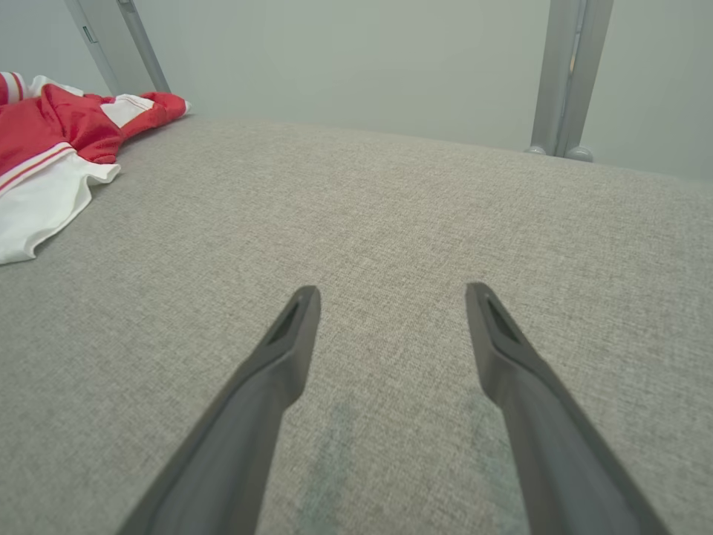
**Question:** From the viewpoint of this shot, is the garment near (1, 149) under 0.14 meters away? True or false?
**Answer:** False

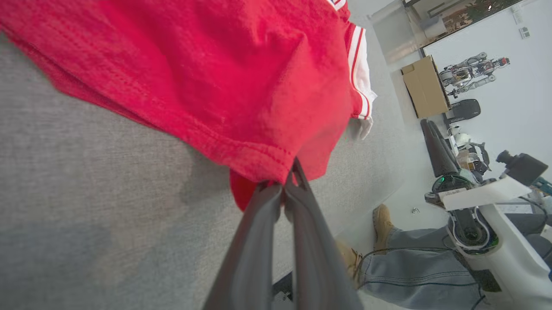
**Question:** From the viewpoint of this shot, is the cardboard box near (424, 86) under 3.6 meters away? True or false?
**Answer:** True

